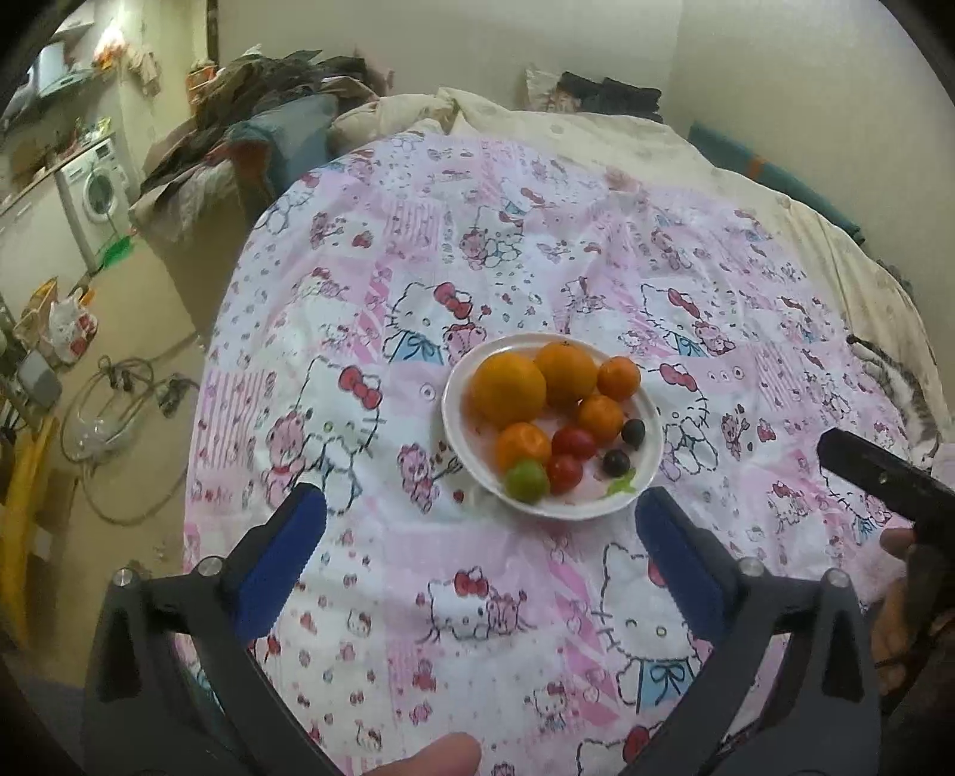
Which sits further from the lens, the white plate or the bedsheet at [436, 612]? The white plate.
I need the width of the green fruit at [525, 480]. 0.031 m.
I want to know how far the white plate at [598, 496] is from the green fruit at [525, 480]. 0.071 m.
